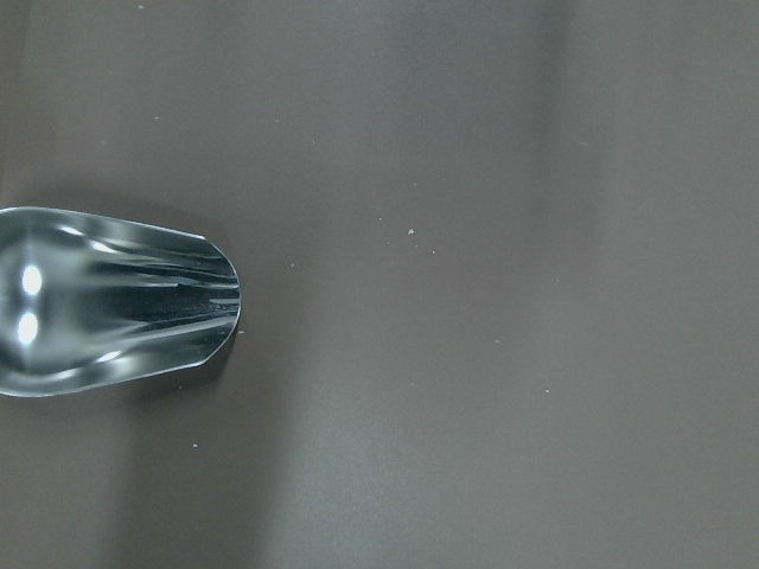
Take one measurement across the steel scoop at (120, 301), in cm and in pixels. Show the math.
Physical size ≈ 9.0 cm
Opposite edges: (120, 219), (120, 382)
Size in the image = 382 − 219 = 163 px
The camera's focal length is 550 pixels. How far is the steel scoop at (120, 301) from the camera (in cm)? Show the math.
Distance = focal length × physical size ÷ size in the image = 550 × 9.0 ÷ 163 = 30.4 cm
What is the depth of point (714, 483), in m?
0.318
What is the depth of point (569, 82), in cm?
31.4
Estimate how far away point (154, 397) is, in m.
0.322
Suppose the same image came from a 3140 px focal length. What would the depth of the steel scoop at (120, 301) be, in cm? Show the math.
Distance = focal length × physical size ÷ size in the image = 3140 × 9.0 ÷ 163 = 173.4 cm
